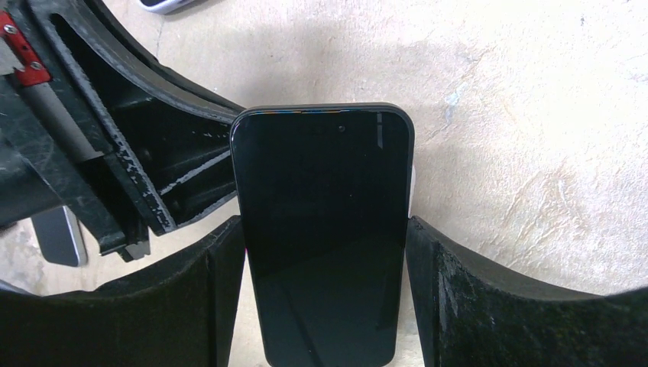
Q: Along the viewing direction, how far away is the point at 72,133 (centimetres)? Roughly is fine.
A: Approximately 11 centimetres.
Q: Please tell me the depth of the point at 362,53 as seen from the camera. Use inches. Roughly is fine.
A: Close to 7 inches.
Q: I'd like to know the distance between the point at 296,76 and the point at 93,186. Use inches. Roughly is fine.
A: Estimated: 5 inches.
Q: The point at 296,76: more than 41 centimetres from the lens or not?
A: no
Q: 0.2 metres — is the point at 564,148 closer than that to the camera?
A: yes
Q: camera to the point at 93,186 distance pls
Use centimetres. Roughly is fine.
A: Somewhere near 12 centimetres.
